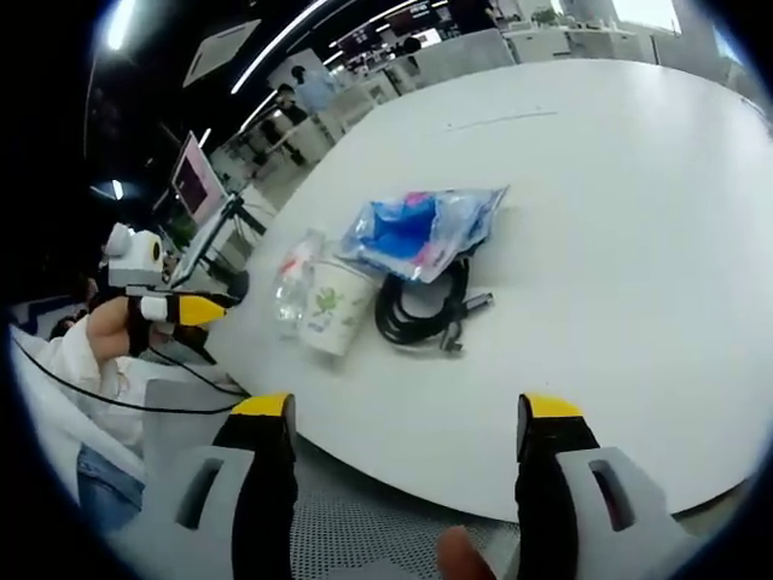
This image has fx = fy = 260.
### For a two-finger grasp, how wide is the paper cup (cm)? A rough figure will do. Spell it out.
Six centimetres.

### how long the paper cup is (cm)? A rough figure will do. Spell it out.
Eight centimetres.

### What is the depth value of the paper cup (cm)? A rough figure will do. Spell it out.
Twenty-three centimetres.

